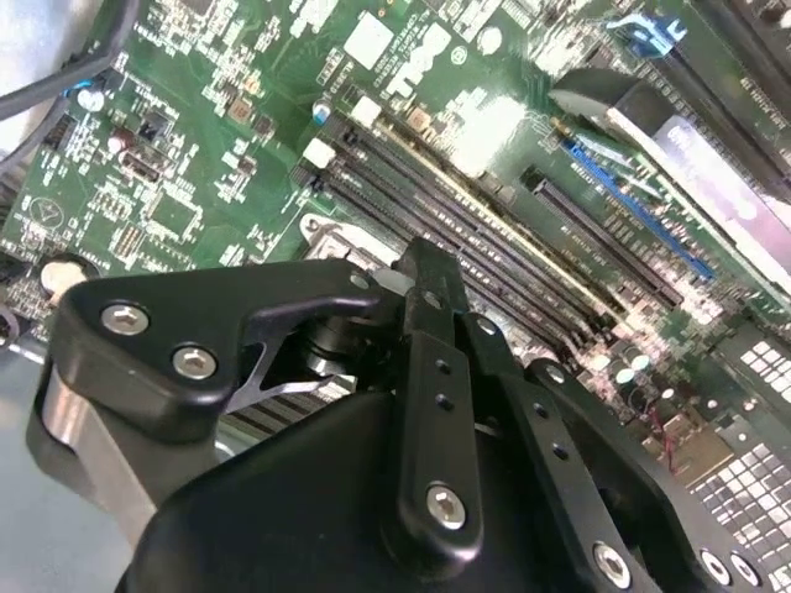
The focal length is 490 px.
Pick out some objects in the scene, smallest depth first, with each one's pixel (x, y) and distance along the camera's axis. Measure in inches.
1. black cable: [89, 66], 5.8 in
2. black cable: [58, 109], 5.9 in
3. black memory slot: [765, 59], 6.9 in
4. blue PCIe slot: [574, 148], 7.1 in
5. green circuit board: [189, 162], 7.3 in
6. black memory slot: [553, 198], 7.4 in
7. black memory slot: [422, 184], 7.5 in
8. black memory slot: [761, 159], 7.6 in
9. black memory slot: [404, 225], 7.9 in
10. perforated metal panel: [773, 368], 8.4 in

